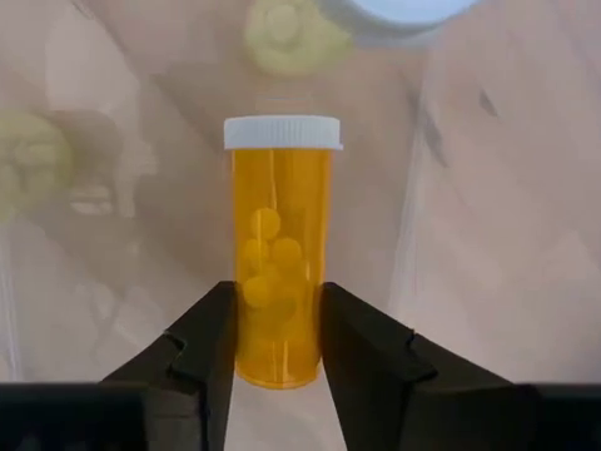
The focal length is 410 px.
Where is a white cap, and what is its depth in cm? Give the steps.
Position in the image: (282, 130)
Opposite edges: (224, 132), (339, 132)
Size in pixels = 339 - 224 = 115 px
Real size ≈ 2.5 cm
Depth = focal length * real size / size in pixels = 410 * 2.5 / 115 = 8.9 cm
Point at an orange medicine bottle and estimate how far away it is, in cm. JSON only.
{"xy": [279, 252], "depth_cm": 9.1}
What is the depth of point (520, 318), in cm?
14.2
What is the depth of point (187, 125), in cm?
11.1
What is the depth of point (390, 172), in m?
0.122
